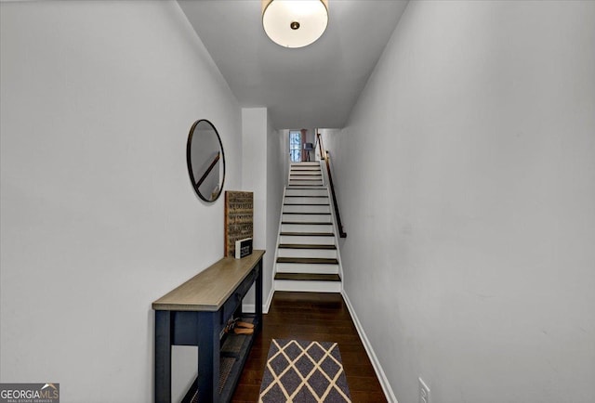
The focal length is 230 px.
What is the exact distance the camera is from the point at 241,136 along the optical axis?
266 cm

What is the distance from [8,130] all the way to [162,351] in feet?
3.35

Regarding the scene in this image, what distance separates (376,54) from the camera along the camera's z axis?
166cm

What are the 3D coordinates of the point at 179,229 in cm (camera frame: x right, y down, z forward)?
(-68, 16, 130)

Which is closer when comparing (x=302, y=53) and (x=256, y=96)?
(x=302, y=53)

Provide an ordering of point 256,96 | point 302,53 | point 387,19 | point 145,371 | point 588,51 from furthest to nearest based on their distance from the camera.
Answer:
point 256,96, point 302,53, point 387,19, point 145,371, point 588,51

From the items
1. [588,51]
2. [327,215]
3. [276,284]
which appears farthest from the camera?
[327,215]

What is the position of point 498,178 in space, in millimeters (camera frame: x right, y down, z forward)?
(588, -67, 659)

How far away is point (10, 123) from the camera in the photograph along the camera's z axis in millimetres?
552

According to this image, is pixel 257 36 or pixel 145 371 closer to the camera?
pixel 145 371

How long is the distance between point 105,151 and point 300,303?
260 cm

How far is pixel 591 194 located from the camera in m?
0.46

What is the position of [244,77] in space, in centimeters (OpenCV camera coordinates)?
(-46, -109, 199)

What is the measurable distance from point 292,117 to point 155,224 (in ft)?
7.75

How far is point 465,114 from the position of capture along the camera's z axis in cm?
79

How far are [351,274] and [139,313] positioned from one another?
2.16m

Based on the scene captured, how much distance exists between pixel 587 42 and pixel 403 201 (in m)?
0.91

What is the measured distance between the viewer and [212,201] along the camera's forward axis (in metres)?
1.78

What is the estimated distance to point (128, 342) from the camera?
91cm

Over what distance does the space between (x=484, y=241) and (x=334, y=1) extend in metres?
1.36

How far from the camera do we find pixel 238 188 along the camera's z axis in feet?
8.40

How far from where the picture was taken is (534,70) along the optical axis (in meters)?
0.56

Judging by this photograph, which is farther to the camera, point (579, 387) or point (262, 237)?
point (262, 237)
